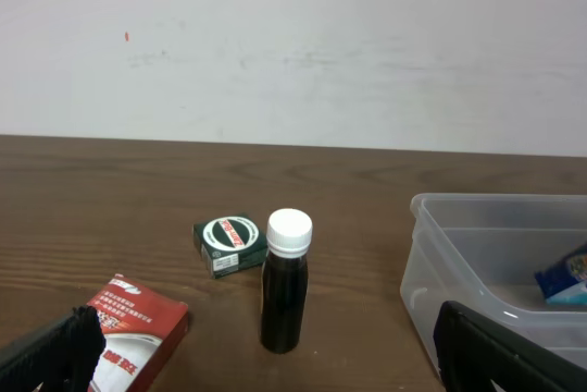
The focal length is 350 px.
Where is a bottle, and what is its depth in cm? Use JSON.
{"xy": [290, 227], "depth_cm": 22.9}
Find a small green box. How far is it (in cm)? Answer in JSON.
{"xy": [229, 239], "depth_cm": 35.0}
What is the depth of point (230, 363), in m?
0.27
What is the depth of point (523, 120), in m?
0.59
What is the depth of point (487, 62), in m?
0.54
